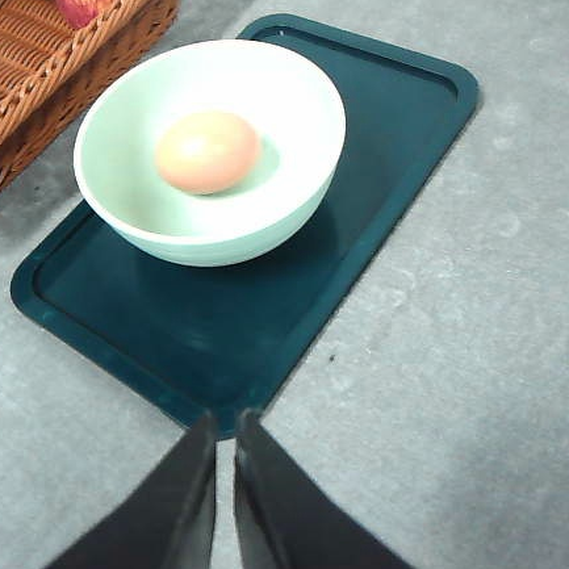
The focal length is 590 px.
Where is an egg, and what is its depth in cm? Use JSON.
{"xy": [208, 150], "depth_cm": 31.2}
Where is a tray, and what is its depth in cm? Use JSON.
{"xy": [203, 338], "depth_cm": 30.2}
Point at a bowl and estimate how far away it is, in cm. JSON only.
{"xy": [260, 82], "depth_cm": 32.5}
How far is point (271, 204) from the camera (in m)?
0.323
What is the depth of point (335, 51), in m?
0.392
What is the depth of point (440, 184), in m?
0.331
